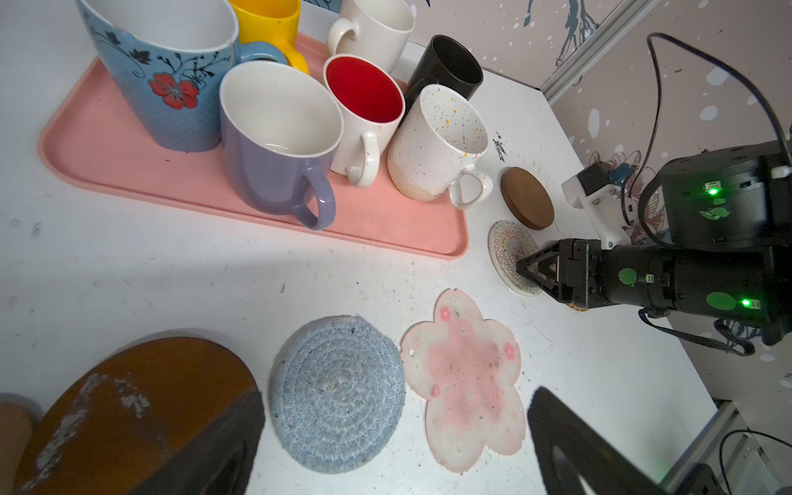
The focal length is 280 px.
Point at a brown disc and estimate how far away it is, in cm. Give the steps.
Location: (526, 198)
Opposite edges: (506, 171), (547, 226)
Apparent size = √((547 − 506)² + (226 − 171)²) = 69 px
Real size ≈ 10.7 cm
Distance = focal length × real size / apparent size = 280 × 10.7 / 69 = 43.4 cm
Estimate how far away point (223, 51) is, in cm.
18.2
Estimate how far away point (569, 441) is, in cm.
7.4
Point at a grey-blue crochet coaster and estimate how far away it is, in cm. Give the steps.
Location: (336, 390)
Opposite edges: (283, 352), (390, 437)
Apparent size = √((390 − 283)² + (437 − 352)²) = 137 px
Real size ≈ 10.7 cm
Distance = focal length × real size / apparent size = 280 × 10.7 / 137 = 21.9 cm
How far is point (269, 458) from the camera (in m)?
0.190
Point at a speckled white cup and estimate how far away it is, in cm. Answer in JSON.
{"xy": [441, 140], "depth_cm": 26.4}
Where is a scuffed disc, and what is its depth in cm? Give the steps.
Location: (512, 244)
Opposite edges: (511, 222), (517, 292)
Apparent size = √((517 − 511)² + (292 − 222)²) = 70 px
Real size ≈ 10.4 cm
Distance = focal length × real size / apparent size = 280 × 10.4 / 70 = 41.6 cm
